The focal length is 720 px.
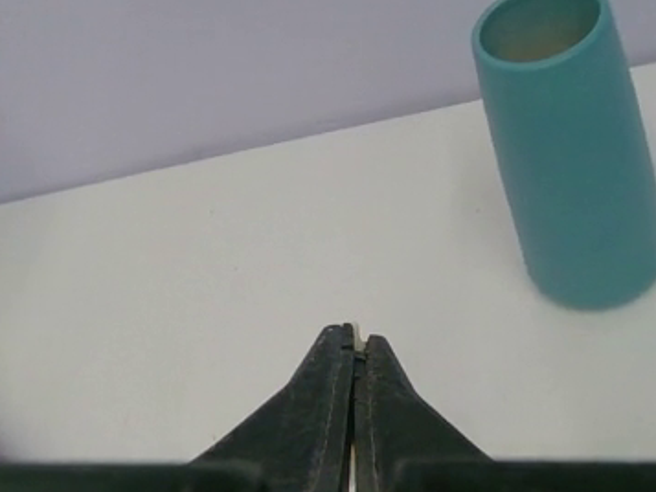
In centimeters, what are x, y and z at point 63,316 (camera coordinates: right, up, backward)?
(-25.8, -7.0, -71.5)

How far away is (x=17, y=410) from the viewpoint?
66.7cm

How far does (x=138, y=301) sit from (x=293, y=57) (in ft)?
0.88

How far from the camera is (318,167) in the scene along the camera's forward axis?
692 millimetres

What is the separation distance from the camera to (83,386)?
65.1cm

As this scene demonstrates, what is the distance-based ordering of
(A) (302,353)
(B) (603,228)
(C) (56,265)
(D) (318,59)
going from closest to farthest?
(B) (603,228) < (A) (302,353) < (D) (318,59) < (C) (56,265)

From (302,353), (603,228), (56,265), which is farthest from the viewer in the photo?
(56,265)

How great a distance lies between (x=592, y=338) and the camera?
0.48 m

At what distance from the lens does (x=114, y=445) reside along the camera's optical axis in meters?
0.60

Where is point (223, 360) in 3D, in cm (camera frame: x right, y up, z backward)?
(-8.6, -9.6, -60.1)

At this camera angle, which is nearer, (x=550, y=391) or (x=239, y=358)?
(x=550, y=391)

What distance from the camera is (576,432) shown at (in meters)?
0.45

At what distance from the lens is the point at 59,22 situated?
2.139ft

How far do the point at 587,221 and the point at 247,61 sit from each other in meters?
0.36

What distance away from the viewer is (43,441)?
63.0cm

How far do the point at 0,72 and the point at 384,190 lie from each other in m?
0.39

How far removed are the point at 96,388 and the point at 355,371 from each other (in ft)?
1.88

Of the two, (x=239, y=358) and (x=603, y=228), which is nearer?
(x=603, y=228)

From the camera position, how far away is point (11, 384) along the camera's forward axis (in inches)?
27.15

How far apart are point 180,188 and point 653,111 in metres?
0.46

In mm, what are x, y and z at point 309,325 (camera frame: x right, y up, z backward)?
(-14, -65, -585)

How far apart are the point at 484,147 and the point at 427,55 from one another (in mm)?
95

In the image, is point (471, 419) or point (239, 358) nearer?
point (471, 419)
